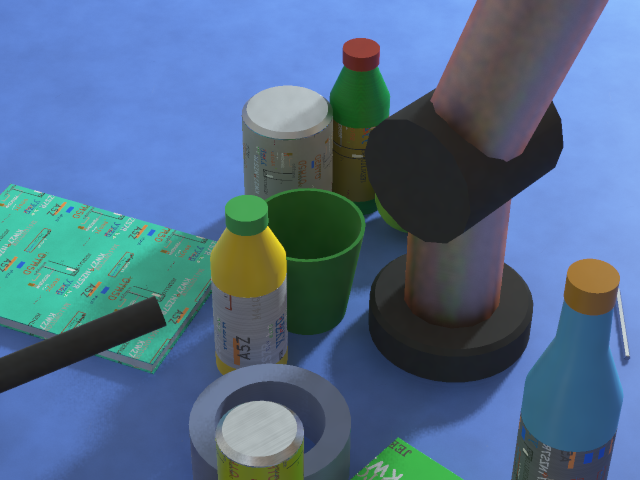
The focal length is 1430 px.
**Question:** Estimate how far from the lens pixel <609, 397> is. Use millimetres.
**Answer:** 851

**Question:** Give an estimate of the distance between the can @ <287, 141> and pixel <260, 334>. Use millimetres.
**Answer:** 174

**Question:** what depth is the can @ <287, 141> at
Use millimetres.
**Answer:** 1127

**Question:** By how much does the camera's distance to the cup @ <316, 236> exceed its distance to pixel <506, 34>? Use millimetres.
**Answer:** 256

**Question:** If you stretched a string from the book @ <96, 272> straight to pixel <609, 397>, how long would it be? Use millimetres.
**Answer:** 465

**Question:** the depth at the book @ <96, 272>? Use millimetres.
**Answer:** 1146

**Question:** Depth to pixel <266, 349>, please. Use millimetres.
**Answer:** 1047

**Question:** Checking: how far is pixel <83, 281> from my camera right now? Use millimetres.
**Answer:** 1138

